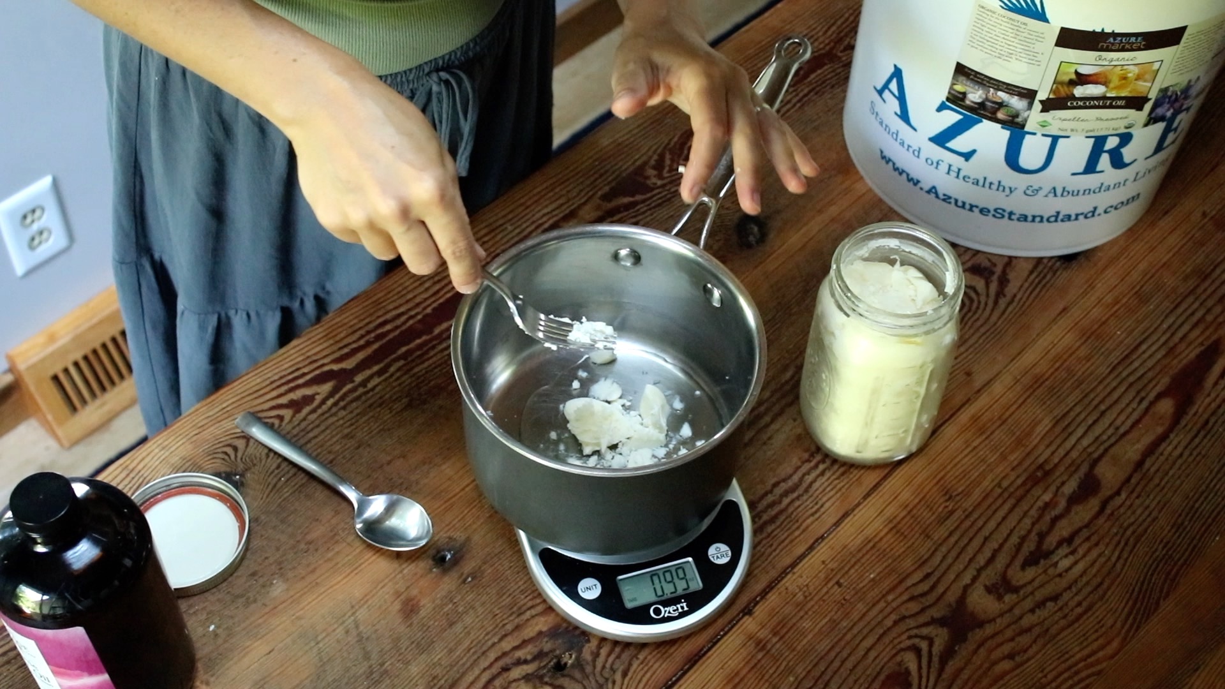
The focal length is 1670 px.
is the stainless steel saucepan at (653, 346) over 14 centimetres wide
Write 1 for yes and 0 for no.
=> 1
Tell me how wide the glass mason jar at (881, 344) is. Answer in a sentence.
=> The span of the glass mason jar at (881, 344) from edge to edge is 10.2 centimetres.
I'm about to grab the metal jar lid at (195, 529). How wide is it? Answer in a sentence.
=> The metal jar lid at (195, 529) has a width of 8.3 centimetres.
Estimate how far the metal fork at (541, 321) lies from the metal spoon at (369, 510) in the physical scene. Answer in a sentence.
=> The distance of the metal spoon at (369, 510) from the metal fork at (541, 321) is about 18.4 centimetres.
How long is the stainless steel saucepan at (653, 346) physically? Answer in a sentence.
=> In the real world, the longest dimension of the stainless steel saucepan at (653, 346) is about 40.2 centimetres.
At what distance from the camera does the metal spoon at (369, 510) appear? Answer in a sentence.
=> As far as I can tell, the metal spoon at (369, 510) is 118.0 centimetres from the camera.
